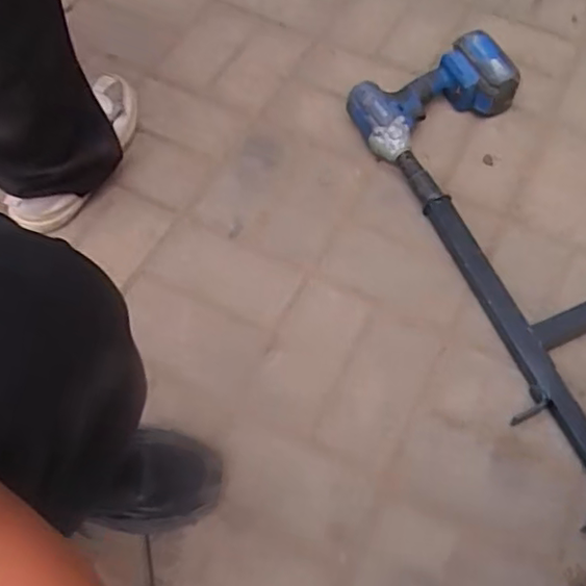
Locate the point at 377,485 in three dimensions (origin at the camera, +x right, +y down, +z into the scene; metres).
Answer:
(0.094, 0.212, 0.711)

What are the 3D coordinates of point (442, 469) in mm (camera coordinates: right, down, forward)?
(169, 198, 714)

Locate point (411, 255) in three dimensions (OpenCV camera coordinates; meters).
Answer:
(0.158, -0.050, 0.840)

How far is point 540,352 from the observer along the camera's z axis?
0.740 m

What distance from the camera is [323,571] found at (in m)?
0.672

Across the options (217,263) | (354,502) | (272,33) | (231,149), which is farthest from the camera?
(272,33)

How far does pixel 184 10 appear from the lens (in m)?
1.078

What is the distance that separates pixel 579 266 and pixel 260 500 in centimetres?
49.8

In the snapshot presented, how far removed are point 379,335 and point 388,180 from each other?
0.232 m

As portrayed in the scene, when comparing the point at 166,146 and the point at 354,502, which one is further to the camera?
the point at 166,146

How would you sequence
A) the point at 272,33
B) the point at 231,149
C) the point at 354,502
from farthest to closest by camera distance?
the point at 272,33 > the point at 231,149 > the point at 354,502

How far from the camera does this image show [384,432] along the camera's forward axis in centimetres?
73.9

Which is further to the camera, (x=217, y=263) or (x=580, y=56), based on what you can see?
(x=580, y=56)

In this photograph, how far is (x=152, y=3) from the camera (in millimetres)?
1093

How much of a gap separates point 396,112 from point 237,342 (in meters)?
0.392

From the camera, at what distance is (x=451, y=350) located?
2.541 ft

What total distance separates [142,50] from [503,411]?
78.1 centimetres

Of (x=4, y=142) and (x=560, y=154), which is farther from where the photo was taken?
(x=560, y=154)

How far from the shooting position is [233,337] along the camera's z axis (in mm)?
802

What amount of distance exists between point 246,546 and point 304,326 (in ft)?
0.859

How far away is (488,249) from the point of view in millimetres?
844

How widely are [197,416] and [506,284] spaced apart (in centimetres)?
41.8

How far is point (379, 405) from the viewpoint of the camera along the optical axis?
0.754 metres
